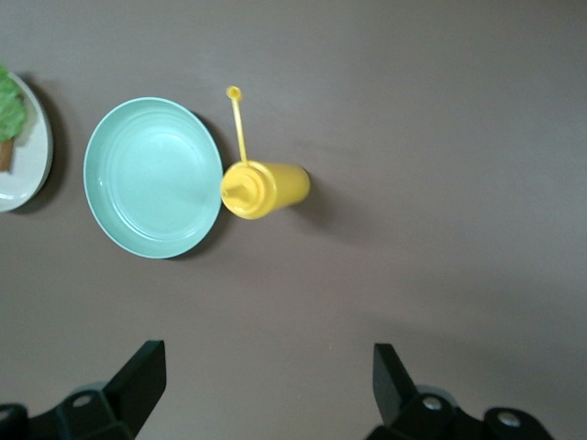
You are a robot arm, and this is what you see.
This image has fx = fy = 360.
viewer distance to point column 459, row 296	0.389 meters
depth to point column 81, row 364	0.537 meters
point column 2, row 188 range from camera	0.524 meters
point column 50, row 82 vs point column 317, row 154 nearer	point column 317, row 154
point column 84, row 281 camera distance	0.516 meters
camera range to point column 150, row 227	0.467 meters
